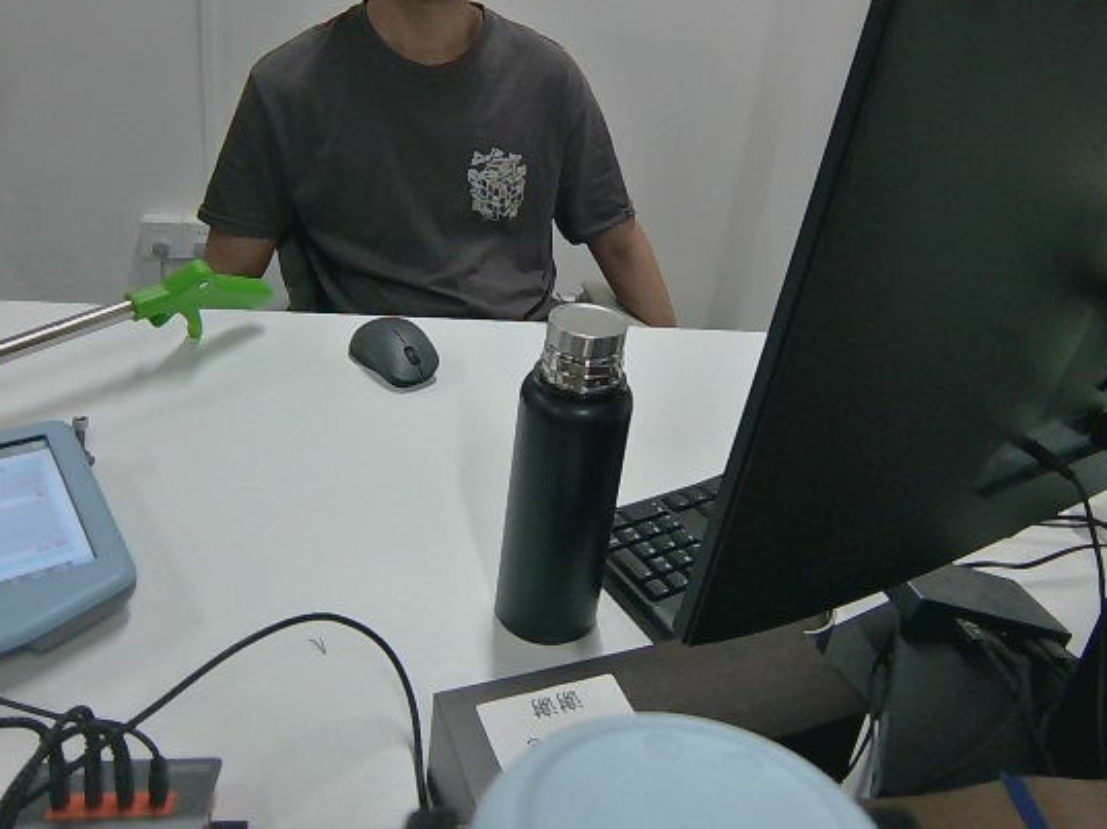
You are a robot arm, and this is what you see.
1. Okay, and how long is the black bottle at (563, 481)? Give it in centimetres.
It comes to about 23cm.
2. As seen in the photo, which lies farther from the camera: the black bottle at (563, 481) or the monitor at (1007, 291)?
the black bottle
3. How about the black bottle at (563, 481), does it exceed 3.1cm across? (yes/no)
yes
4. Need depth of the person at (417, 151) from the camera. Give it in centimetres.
Estimated at 123cm.
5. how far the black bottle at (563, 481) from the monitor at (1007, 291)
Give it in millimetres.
Straight line: 272mm.
